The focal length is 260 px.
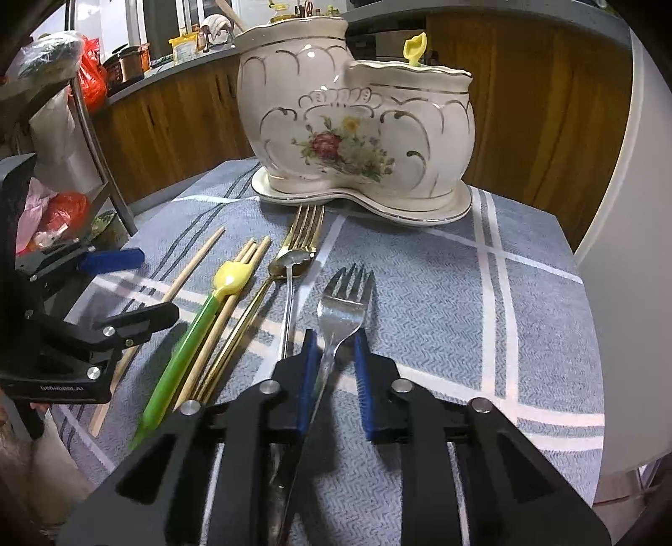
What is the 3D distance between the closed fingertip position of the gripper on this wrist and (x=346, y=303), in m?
0.023

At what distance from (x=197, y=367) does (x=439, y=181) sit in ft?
0.591

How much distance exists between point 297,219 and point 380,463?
6.38 inches

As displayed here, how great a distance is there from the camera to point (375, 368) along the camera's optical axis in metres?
0.093

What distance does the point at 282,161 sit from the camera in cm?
17.1

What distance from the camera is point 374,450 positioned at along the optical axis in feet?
0.307

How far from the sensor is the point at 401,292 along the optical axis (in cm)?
15.2

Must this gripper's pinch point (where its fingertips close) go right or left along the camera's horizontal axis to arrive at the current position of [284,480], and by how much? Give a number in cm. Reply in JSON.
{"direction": "left", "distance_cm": 2.2}

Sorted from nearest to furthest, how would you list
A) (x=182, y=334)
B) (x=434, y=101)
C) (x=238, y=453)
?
(x=238, y=453) < (x=434, y=101) < (x=182, y=334)

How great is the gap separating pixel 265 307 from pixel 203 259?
76 millimetres

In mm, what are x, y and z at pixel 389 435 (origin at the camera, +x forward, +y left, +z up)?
(65, -17, -48)

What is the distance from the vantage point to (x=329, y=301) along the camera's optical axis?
133mm

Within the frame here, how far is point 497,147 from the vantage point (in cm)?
33.3

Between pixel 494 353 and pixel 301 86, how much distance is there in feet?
0.626

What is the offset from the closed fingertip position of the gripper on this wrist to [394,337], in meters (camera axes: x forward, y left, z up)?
(0.003, -0.031, 0.004)

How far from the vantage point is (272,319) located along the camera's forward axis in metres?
0.145

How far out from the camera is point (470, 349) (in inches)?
4.77

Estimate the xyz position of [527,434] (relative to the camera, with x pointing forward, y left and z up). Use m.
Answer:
(0.083, -0.097, -0.079)

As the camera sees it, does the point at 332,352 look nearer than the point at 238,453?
No

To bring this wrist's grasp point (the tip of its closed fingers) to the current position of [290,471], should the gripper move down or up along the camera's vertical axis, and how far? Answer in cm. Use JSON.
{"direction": "down", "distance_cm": 4.6}

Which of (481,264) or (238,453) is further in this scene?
(481,264)

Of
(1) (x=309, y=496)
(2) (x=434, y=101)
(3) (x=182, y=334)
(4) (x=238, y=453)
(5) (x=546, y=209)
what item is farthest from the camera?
(5) (x=546, y=209)

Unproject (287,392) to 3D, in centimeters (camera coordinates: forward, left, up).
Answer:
(7.9, 1.5, -3.9)

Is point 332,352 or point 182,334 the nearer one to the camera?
point 332,352

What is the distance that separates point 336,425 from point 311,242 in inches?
4.71

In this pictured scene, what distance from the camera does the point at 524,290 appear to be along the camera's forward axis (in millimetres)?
142

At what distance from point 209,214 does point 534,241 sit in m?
0.298
